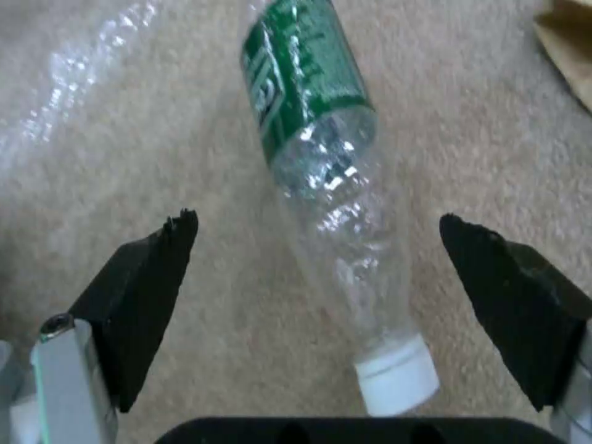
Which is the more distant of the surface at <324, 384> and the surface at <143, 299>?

the surface at <324, 384>

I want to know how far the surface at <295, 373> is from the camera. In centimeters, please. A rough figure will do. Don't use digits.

sixteen centimetres

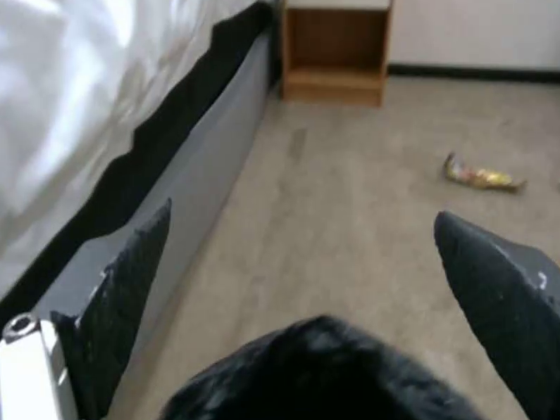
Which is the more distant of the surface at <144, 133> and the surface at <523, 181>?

the surface at <523, 181>

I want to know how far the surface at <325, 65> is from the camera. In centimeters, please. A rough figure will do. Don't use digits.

one hundred fifty-three centimetres

